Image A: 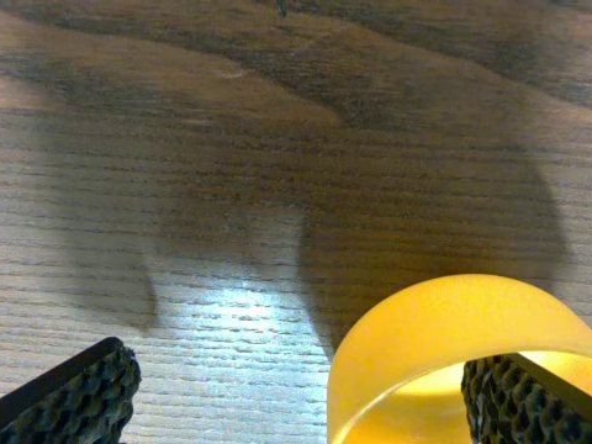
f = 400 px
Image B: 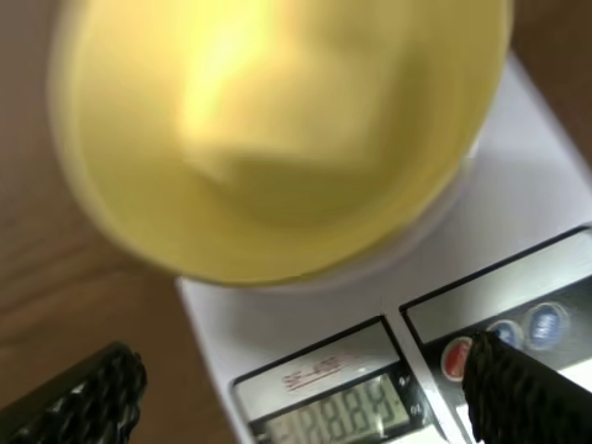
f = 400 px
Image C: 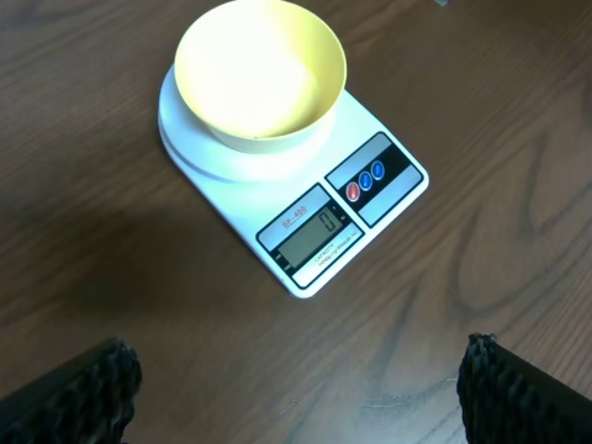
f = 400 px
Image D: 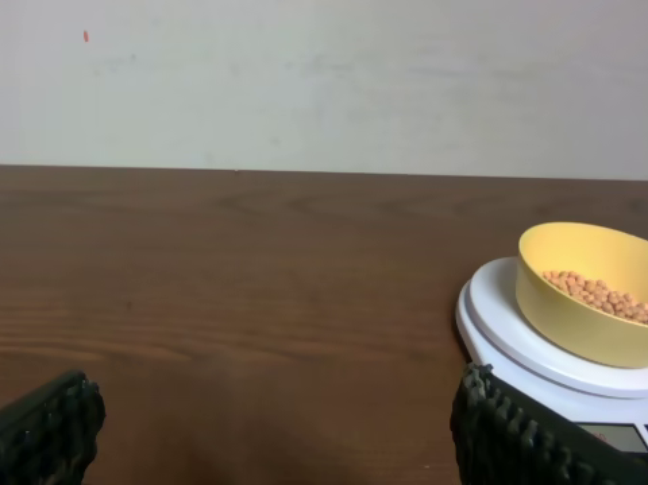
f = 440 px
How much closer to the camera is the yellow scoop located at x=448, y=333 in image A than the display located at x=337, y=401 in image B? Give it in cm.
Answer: 7.2 centimeters
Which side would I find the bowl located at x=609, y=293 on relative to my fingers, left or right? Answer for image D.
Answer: right
